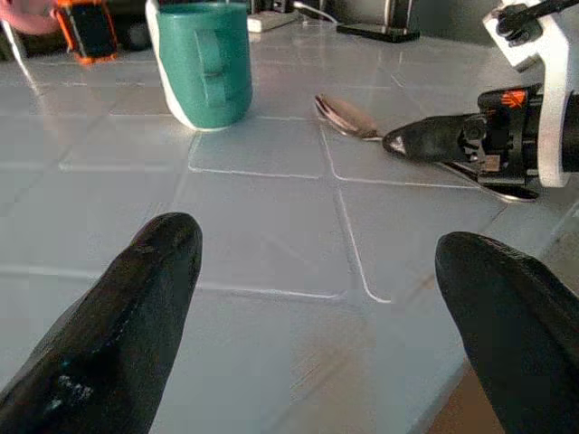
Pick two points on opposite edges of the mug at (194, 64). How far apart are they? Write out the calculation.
Physical size ≈ 7.6 cm
Opposite edges: (157, 67), (250, 61)
Size in pixels = √((250 − 157)² + (67 − 61)²) = 93 px
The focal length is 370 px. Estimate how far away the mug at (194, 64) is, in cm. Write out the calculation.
Depth = focal length × physical size / size in pixels = 370 × 7.6 / 93 = 30.2 cm
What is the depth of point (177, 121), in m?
0.35
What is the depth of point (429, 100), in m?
0.39
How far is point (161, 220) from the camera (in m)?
0.09
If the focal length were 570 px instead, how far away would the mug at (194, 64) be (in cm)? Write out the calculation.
Depth = focal length × physical size / size in pixels = 570 × 7.6 / 93 = 46.6 cm
